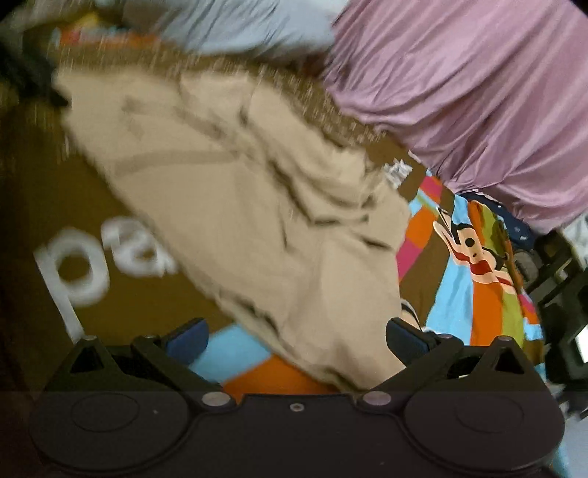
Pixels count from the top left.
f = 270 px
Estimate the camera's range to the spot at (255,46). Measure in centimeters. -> 73.1 centimeters.
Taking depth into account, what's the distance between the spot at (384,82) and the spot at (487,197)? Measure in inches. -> 29.6 inches.
